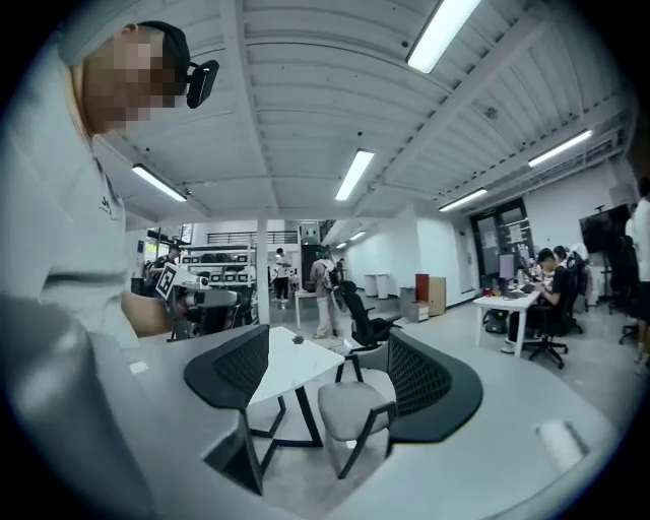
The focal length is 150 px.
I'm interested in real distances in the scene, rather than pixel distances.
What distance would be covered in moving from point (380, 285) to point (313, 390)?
3.761m

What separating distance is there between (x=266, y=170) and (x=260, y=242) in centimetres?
204.7

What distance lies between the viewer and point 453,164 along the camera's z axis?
6.629ft

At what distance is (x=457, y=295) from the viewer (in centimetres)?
324.3

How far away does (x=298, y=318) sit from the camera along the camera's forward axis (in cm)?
311.1

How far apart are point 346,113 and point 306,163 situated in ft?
3.391

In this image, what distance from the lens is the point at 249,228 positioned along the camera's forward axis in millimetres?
7969

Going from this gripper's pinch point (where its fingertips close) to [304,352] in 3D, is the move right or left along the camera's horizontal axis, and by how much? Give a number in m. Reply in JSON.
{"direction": "left", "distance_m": 0.104}

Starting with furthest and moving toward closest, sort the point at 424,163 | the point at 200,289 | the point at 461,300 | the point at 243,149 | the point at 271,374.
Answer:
1. the point at 461,300
2. the point at 424,163
3. the point at 243,149
4. the point at 271,374
5. the point at 200,289

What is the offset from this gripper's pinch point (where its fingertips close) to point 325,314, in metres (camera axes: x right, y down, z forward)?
(0.031, 1.062, 2.565)

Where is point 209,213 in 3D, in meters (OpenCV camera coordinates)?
(-3.113, -1.059, 3.569)

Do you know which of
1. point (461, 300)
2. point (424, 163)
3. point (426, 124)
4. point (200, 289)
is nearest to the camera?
point (200, 289)

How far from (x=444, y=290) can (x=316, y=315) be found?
3129 mm

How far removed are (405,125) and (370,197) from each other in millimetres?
1678

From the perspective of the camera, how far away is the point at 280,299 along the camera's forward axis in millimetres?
4697

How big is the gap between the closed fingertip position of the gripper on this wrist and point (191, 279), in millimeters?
291

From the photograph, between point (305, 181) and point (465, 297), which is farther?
point (465, 297)

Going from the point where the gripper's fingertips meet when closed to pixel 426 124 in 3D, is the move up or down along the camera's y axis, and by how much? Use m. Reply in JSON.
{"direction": "up", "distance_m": 1.632}

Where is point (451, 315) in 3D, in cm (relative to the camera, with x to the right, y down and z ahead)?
(283.5, 139.9, 272.0)

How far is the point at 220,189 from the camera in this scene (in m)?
2.690

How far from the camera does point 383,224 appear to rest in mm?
4738

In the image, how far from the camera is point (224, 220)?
368.8cm

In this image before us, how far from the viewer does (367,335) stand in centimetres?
159.8

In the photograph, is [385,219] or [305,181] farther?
[385,219]

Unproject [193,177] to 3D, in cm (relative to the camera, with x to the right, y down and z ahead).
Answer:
(-233.1, -134.8, 209.4)

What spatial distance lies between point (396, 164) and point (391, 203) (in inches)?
70.25

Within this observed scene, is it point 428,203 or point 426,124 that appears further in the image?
point 428,203
